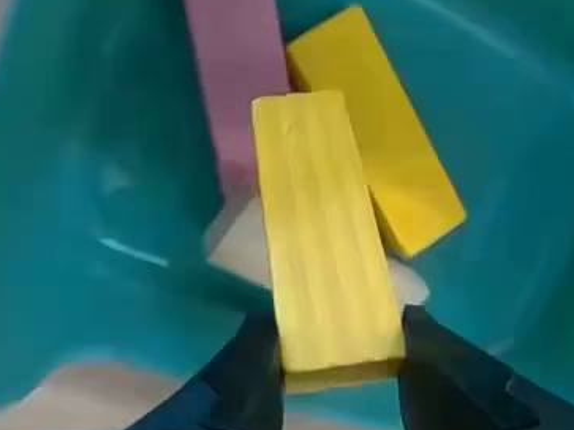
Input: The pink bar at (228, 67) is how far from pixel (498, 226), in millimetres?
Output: Best guess: 116 millimetres.
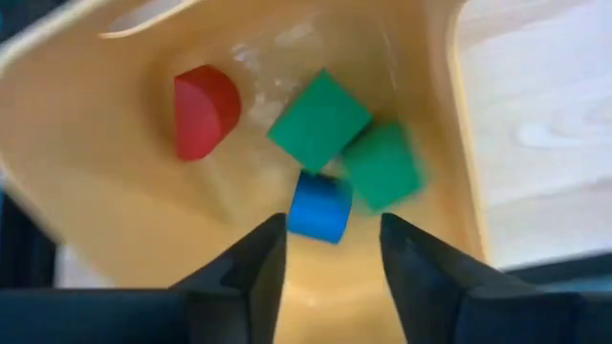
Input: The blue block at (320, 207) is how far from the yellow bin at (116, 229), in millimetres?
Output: Best guess: 88 millimetres.
